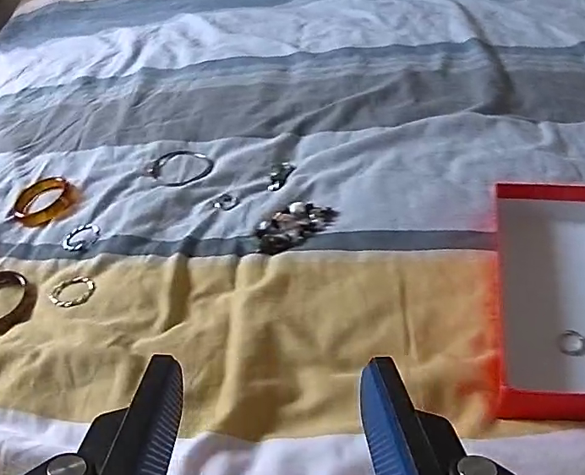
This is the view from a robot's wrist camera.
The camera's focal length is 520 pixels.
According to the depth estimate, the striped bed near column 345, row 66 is 73.2 cm from the camera.
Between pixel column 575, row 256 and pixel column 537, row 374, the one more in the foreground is pixel column 537, row 374.
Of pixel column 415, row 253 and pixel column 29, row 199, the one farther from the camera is pixel column 29, row 199.
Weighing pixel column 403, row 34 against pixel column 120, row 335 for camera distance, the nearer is pixel column 120, row 335.
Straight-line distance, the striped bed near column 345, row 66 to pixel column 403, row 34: 16.9 cm.
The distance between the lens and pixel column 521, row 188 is 42.4 cm.
